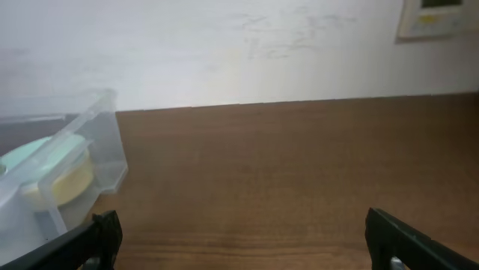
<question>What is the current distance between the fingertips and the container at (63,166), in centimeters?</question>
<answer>~24.4 cm</answer>
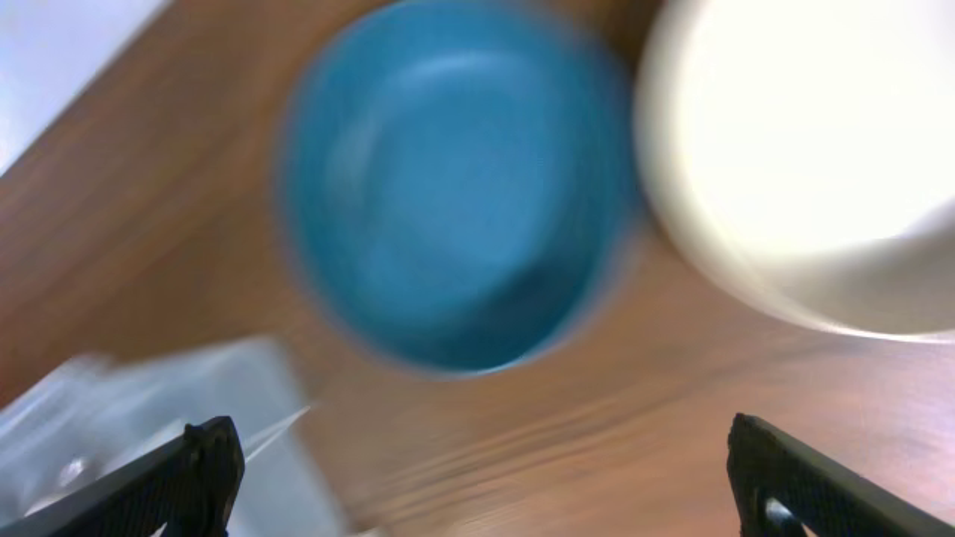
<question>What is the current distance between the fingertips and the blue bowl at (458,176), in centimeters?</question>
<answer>~23.6 cm</answer>
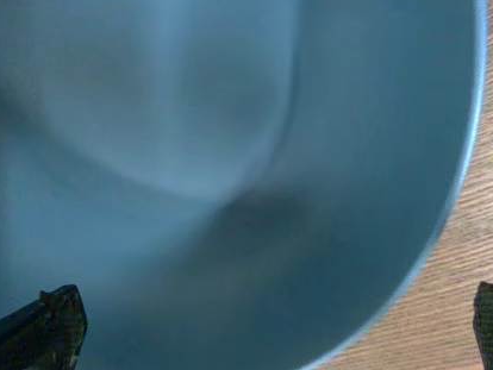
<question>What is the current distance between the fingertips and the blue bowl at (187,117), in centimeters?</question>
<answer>~7.5 cm</answer>
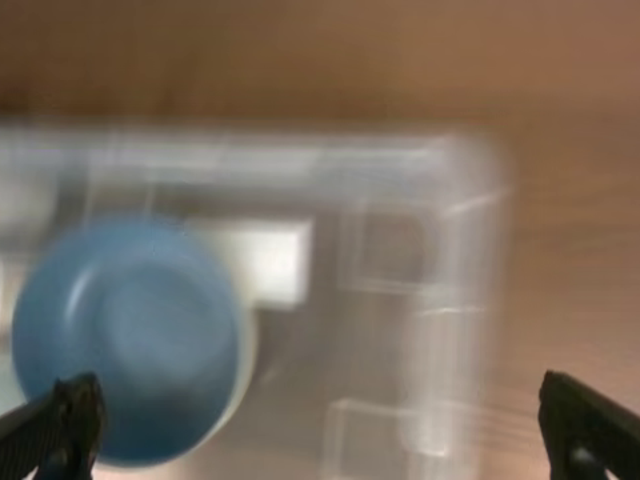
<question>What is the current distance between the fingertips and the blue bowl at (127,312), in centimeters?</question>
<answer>~34.8 cm</answer>
